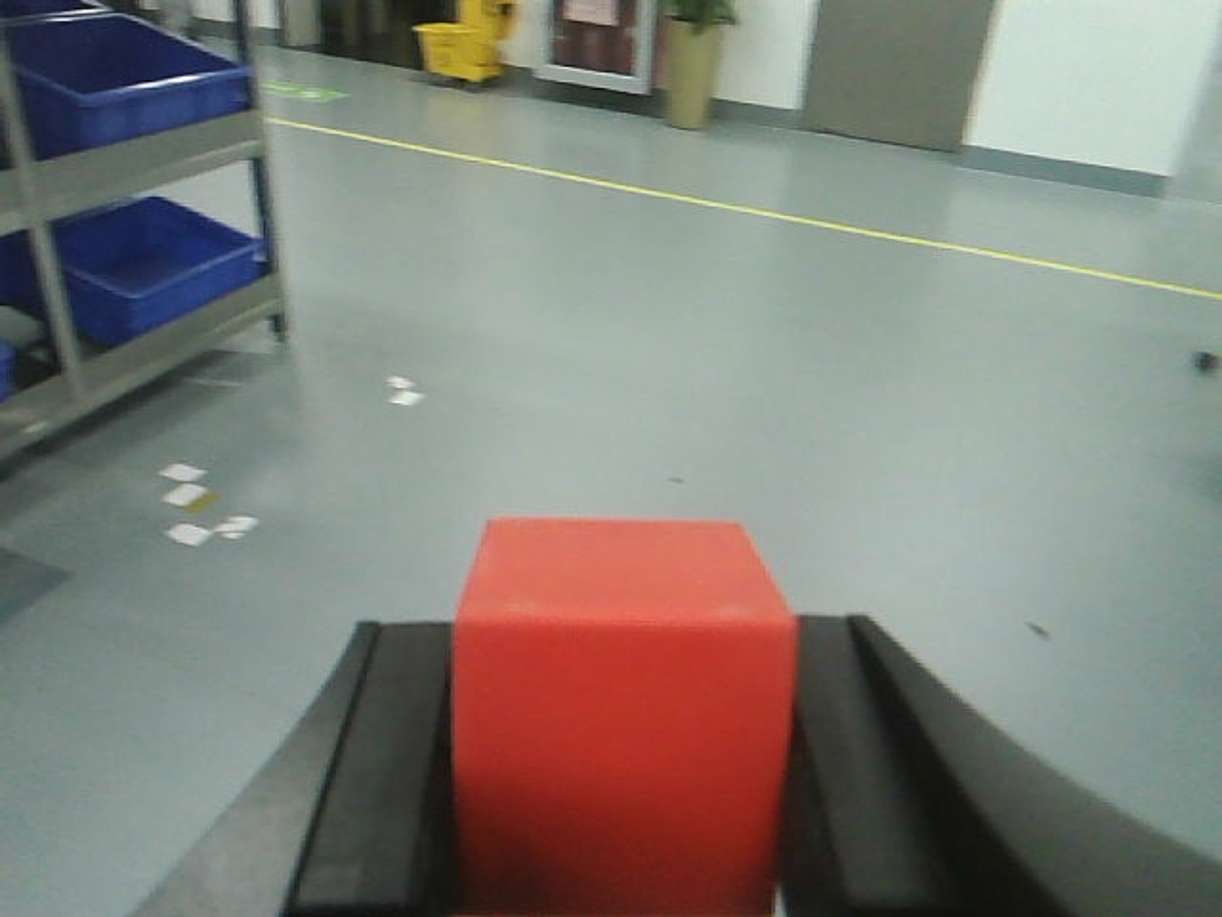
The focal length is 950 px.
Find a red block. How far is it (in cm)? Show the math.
Location: (625, 650)
Edges: (455, 715), (789, 719)
Span in pixels = √((789 - 455)² + (719 - 715)²) = 334 px
Actual span ≈ 3.2 cm
Depth = focal length × actual span / span in pixels = 950 × 3.2 / 334 = 9.1 cm
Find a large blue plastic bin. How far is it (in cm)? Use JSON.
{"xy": [142, 262], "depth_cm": 217.8}
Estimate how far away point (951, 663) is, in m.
1.565
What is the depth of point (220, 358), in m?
2.309
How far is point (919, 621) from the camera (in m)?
1.631
